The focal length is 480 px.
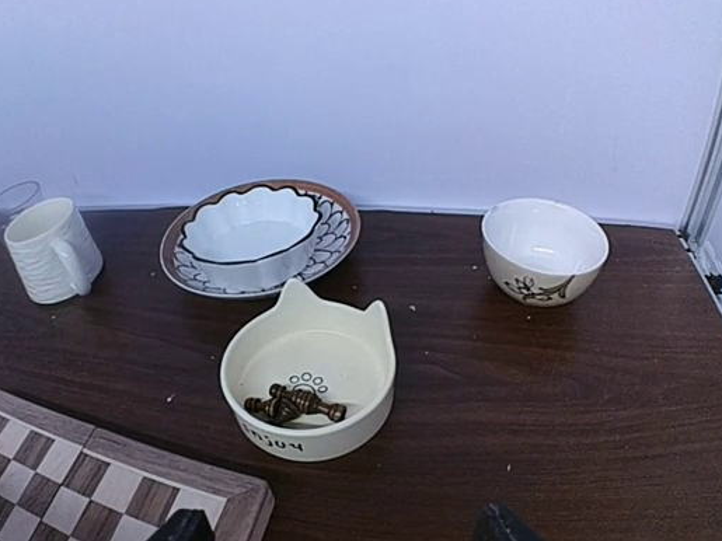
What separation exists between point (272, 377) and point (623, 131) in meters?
0.47

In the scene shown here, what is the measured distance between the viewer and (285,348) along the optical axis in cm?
38.1

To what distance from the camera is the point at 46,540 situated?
0.750 ft

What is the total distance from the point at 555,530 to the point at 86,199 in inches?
28.71

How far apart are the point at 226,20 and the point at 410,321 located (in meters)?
0.38

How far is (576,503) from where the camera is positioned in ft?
0.89

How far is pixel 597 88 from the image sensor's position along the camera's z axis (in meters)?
0.46

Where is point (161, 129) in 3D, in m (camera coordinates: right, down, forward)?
(-0.257, -0.185, 0.563)

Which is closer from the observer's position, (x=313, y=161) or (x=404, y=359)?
(x=404, y=359)

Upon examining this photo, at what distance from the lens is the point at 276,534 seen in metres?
0.27

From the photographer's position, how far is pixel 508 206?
0.44 m

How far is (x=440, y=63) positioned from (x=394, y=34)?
0.192 feet

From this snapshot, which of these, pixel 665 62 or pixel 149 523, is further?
pixel 665 62

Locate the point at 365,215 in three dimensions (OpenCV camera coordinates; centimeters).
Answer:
(0.5, -6.5, 55.4)

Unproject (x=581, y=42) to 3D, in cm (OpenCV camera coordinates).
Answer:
(23.8, -24.4, 43.5)

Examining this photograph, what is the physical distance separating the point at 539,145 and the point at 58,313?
57.3cm

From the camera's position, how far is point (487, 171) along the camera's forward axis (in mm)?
547

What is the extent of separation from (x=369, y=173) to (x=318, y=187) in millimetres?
75

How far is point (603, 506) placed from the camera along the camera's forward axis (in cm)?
26.7

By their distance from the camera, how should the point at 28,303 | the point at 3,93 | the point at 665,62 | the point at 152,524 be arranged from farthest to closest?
the point at 3,93 → the point at 28,303 → the point at 665,62 → the point at 152,524

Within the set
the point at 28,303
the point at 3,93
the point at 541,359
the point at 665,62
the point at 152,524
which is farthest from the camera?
the point at 3,93

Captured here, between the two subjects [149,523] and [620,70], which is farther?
[620,70]

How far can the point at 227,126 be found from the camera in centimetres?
55.1
